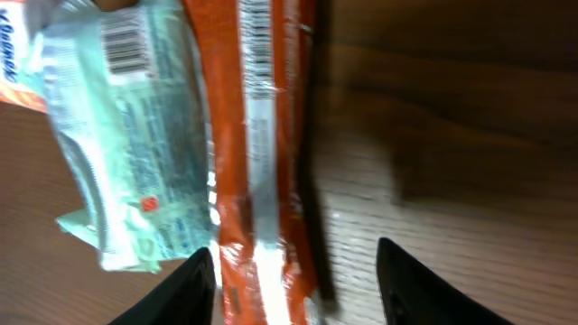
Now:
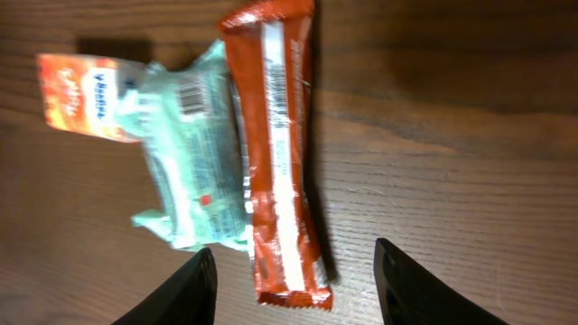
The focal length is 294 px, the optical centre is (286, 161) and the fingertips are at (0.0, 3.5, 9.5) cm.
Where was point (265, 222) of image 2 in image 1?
[238, 239]
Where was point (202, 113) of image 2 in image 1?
[142, 72]
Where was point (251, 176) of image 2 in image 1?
[217, 172]
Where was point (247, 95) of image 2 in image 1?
[209, 44]
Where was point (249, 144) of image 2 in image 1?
[214, 124]
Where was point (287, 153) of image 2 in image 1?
[271, 138]
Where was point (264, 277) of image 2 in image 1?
[236, 313]
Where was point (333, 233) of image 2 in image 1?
[336, 253]
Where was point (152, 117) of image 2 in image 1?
[63, 76]
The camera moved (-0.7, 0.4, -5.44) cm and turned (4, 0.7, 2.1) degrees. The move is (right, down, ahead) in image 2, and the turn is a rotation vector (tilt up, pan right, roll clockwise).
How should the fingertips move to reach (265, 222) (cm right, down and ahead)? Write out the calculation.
Same point in image 1: (238, 239)
Lens distortion: small
Corrected for the turn = (238, 239) rotated by (-4, -0.7, -2.1) degrees = (237, 263)
Disparity in y = 263 − 222 = 41 px
Pixels from centre = 263 − 161 = 102 px
Depth = (focal length × move down − pixels from centre × move ahead) / disparity = (294 × 0.4 − 102 × (-5.44)) / 41 = (117.6 − (-554.88)) / 41 = 672.48 / 41 = 16.4 cm
Right of the camera = (x − centre x) × depth / focal length = (265 − 286) × 16.4 / 294 = -1.2 cm
Down from the camera = (y − centre y) × depth / focal length = (222 − 161) × 16.4 / 294 = 3.4 cm
From the fingertips = (right, down, depth) − fingertips = (-1.2, 3.4, 16.4) − (0.0, 3.5, 9.5) = (-1.2, -0.1, 6.9) cm
Between the fingers? no
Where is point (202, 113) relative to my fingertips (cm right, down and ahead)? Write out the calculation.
Same point in image 1: (142, 72)
Lens distortion: small
Corrected for the turn = (142, 72) rotated by (-4, -0.7, -2.1) degrees = (137, 99)
Disparity in x = 137 − 202 = -65 px
Pixels from centre = 137 − 286 = -149 px
Depth = (focal length × move right − pixels from centre × move ahead) / disparity = (294 × (-0.7) − (-149) × (-5.44)) / (-65) = (-205.8 − 810.56) / (-65) = -1016.36 / (-65) = 15.6 cm
Right of the camera = (x − centre x) × depth / focal length = (202 − 286) × 15.6 / 294 = -4.5 cm
Down from the camera = (y − centre y) × depth / focal length = (113 − 161) × 15.6 / 294 = -2.5 cm
From the fingertips = (right, down, depth) − fingertips = (-4.5, -2.5, 15.6) − (0.0, 3.5, 9.5) = (-4.5, -6.0, 6.1) cm
Between the fingers? no
